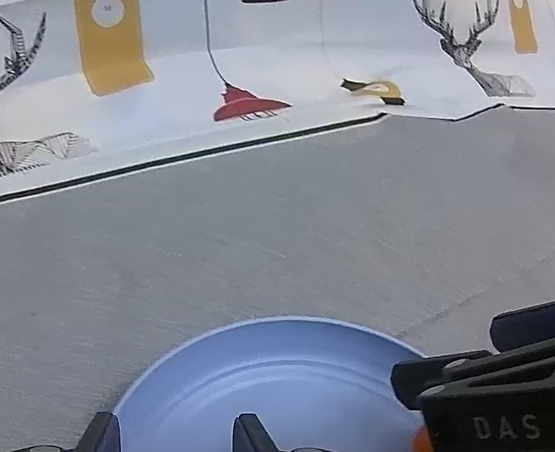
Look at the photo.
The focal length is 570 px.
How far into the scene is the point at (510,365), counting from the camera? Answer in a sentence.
The camera sees the point at (510,365) at a depth of 146 mm.
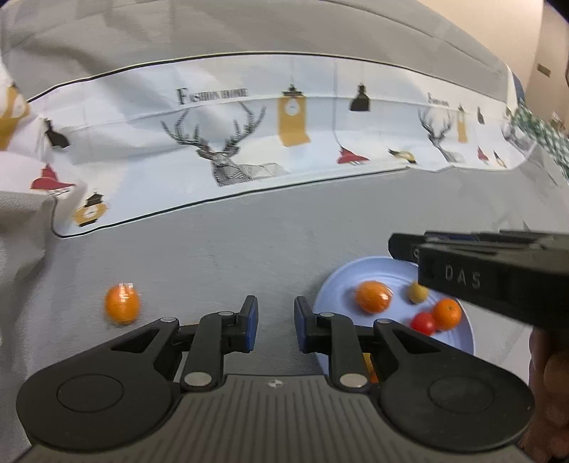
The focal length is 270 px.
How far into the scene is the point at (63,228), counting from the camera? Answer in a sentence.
The camera sees the point at (63,228) at a depth of 296 mm.
